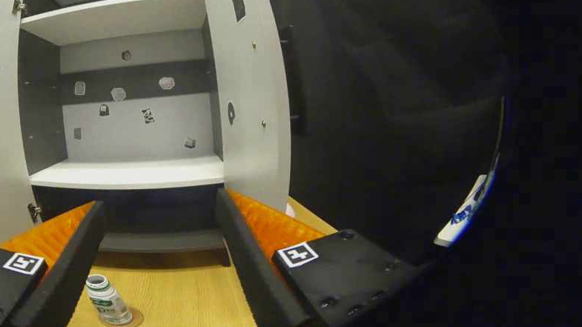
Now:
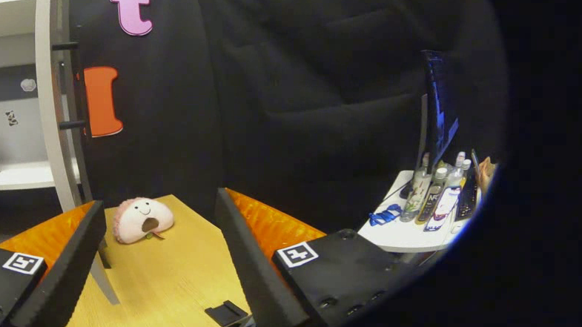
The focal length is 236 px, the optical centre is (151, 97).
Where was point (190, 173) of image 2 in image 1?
[310, 176]
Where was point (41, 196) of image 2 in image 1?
[166, 195]
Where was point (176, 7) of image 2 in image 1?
[295, 5]
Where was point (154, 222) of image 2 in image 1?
hidden
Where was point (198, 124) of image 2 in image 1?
[322, 126]
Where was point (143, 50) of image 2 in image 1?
hidden
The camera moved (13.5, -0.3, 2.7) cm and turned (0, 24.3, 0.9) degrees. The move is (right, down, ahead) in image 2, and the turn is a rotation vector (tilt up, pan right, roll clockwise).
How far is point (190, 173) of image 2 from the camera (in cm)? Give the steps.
In image 1: (310, 176)
Lens distortion: too large to triangulate
Estimated depth ~ 106.7 cm
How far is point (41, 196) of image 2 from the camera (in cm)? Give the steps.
In image 1: (166, 195)
Lens distortion: too large to triangulate
Estimated depth ~ 75.2 cm
